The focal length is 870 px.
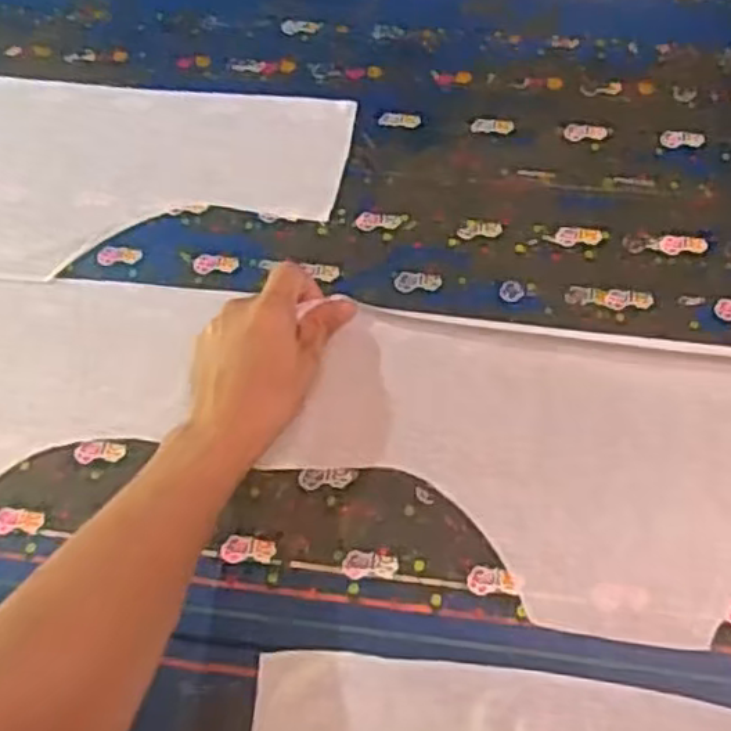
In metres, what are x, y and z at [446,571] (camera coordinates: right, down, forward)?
(0.050, 0.121, 0.532)

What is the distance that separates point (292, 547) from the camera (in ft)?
1.805

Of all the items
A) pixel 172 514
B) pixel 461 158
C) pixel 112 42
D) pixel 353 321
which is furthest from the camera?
pixel 112 42

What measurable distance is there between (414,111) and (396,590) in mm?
383

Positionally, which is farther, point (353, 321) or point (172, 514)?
point (353, 321)

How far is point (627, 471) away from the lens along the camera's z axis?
1.738 feet

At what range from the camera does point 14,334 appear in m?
0.646

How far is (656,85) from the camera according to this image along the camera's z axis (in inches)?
26.66

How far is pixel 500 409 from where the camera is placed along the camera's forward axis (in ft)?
1.843

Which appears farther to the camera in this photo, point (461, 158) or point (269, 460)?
point (461, 158)

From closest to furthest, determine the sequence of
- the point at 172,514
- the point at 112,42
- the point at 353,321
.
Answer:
the point at 172,514
the point at 353,321
the point at 112,42

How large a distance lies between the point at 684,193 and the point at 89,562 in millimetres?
472

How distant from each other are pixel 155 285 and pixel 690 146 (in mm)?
422

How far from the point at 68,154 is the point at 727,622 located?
0.593 m

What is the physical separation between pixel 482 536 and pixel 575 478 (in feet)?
0.220

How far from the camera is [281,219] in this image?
668 millimetres

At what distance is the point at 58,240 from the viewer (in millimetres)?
681

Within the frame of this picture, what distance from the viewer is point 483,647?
0.512 meters

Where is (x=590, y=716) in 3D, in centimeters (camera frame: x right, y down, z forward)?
(12.4, 19.0, 48.7)

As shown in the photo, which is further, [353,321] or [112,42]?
[112,42]

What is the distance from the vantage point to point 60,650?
0.402m

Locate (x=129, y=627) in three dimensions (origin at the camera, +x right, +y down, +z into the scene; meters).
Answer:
(-0.107, 0.118, 0.426)

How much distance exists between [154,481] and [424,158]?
0.339 metres
